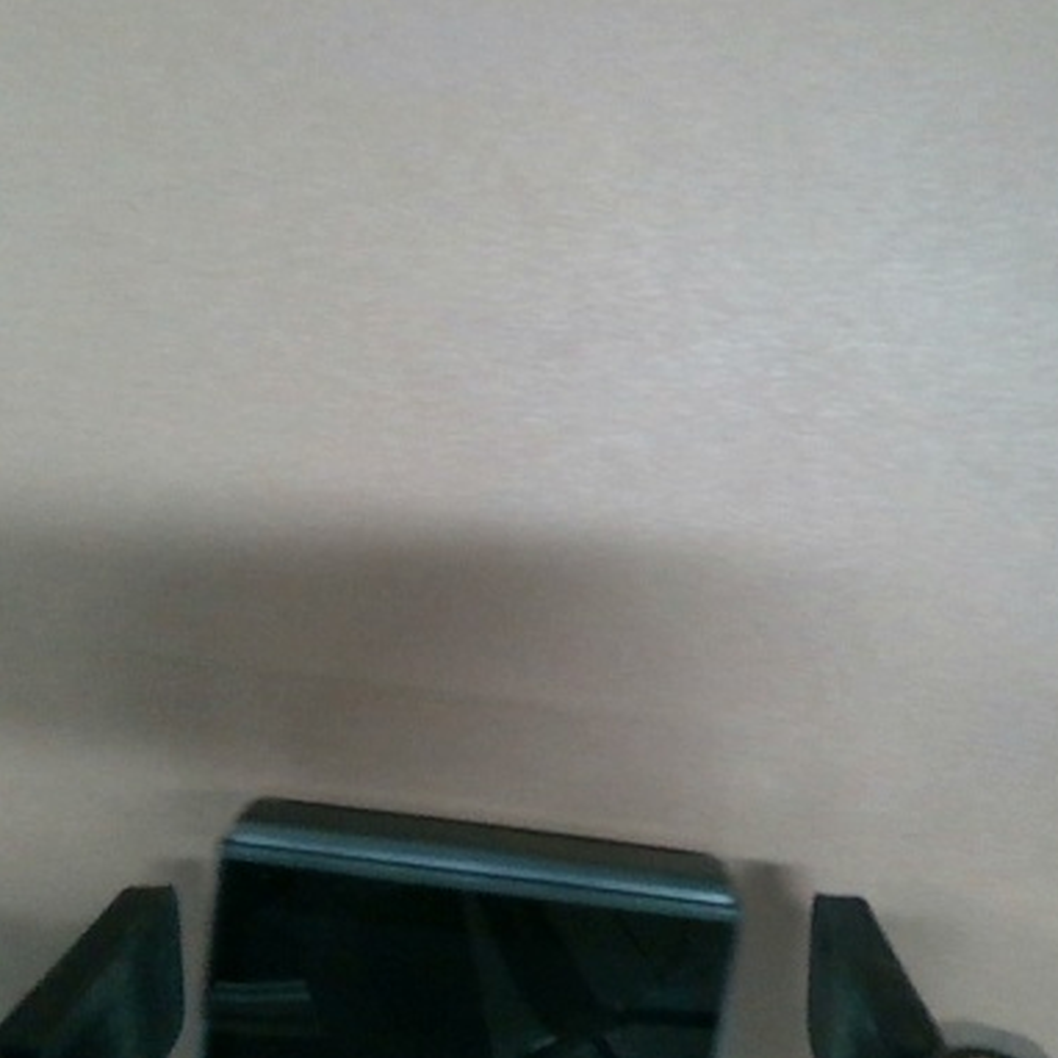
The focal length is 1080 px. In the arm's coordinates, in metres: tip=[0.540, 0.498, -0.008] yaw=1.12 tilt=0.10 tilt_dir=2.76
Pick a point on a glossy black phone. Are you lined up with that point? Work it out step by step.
Glossy black phone: at (469, 1012)
Spot straight below the gripper: (504, 917)
Gap right in the image ≈ -0.004 m
Gap up in the image ≈ -0.008 m
Image right, in the arm's axes = (cos(yaw), sin(yaw)) = (cos(1.12), sin(1.12)) = (0.436, 0.900)
Image up, in the arm's axes = (-sin(yaw), cos(yaw)) = (-0.900, 0.436)
Move = gap right × image right + gap up × image up = -0.004 × (0.436, 0.900) + (-0.008) × (-0.900, 0.436) = (0.005, -0.007) m
New position = tip + move = (0.540, 0.498) + (0.005, -0.007) = (0.545, 0.491) m
Length of the move = √(0.005² + (-0.007)²) = 0.009 m
Lined up (within 0.02 m)? 0.009 < 0.02, so yes
